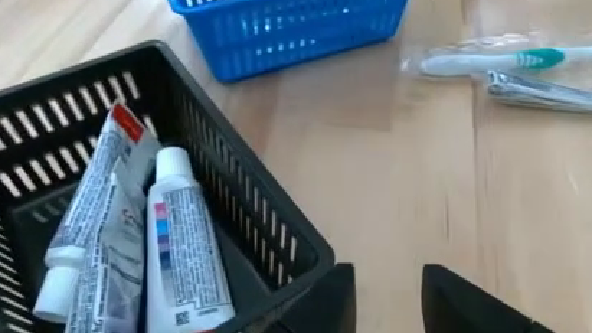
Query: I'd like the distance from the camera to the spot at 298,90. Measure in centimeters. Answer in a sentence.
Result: In camera coordinates, the spot at 298,90 has a depth of 29.2 centimeters.
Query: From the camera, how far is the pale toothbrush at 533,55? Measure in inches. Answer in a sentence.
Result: The pale toothbrush at 533,55 sits 11.2 inches from the camera.
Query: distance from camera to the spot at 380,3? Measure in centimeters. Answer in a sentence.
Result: From the viewpoint of this photo, the spot at 380,3 is 29.2 centimeters away.
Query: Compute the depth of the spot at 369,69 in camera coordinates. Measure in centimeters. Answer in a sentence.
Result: The spot at 369,69 sits 30.2 centimeters from the camera.
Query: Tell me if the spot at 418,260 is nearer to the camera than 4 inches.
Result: no
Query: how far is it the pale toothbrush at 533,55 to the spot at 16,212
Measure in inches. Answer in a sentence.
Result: Measured in 3D, the distance from the pale toothbrush at 533,55 to the spot at 16,212 is 11.8 inches.
